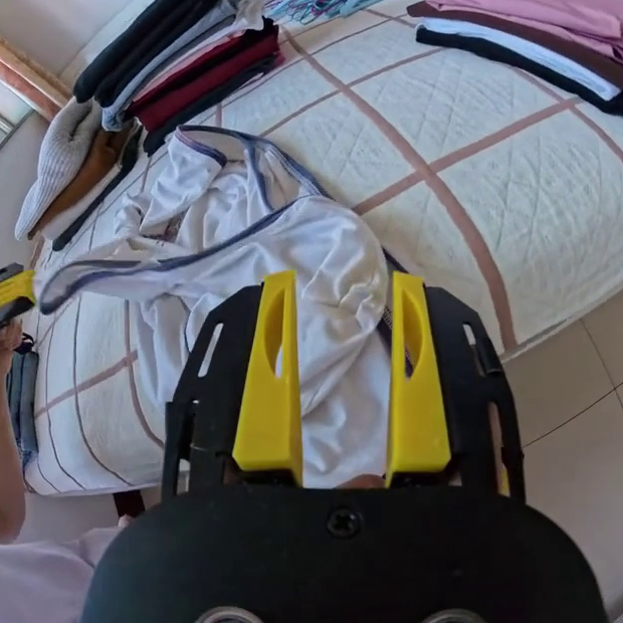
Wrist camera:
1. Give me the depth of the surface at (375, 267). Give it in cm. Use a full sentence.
From the viewpoint of this photo, the surface at (375, 267) is 18.3 cm away.
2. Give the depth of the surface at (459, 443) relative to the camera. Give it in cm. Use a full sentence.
The distance between the lens and the surface at (459, 443) is 5.8 cm.
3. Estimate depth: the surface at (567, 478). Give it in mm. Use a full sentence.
The surface at (567, 478) has a depth from the camera of 448 mm.
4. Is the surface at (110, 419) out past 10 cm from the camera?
yes
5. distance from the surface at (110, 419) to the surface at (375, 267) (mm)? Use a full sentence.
As the crow flies, the surface at (110, 419) to the surface at (375, 267) is 370 mm.
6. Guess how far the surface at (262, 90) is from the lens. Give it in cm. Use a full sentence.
The surface at (262, 90) is at a depth of 38.0 cm.
